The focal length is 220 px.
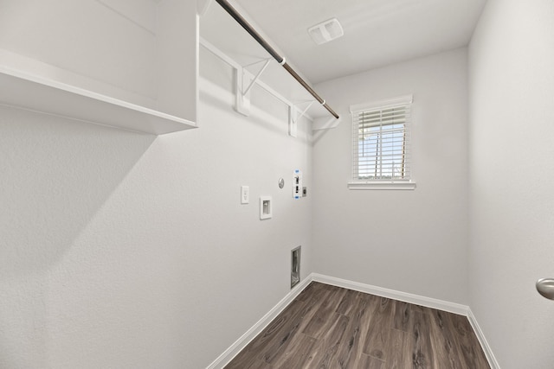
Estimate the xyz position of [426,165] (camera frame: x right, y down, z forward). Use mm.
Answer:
(1503, -192, 2240)

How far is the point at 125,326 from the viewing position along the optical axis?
37.9 inches

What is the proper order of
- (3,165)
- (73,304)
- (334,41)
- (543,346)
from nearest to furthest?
(3,165), (73,304), (543,346), (334,41)

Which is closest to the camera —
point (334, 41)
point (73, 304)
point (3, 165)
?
point (3, 165)

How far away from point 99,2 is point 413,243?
286 centimetres

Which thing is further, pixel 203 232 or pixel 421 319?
pixel 421 319

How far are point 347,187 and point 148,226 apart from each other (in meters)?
2.14

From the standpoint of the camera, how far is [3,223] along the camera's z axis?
2.16 ft

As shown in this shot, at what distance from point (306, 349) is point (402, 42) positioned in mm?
2717

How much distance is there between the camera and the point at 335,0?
155cm

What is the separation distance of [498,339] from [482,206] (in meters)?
0.88

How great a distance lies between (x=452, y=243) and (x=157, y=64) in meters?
2.72

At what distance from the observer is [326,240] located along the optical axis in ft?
9.04

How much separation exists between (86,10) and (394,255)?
2872 millimetres

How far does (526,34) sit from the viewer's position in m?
1.10

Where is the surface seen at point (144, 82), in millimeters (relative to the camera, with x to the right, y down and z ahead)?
(-588, -455, 991)

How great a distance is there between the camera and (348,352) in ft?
5.30

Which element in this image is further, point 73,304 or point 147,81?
point 147,81

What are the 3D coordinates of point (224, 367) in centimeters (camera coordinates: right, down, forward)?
(-35, 122, 148)

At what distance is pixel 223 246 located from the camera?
148cm

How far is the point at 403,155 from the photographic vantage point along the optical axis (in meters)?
2.36

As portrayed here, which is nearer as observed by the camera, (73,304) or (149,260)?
(73,304)

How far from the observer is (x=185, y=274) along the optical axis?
1.23m
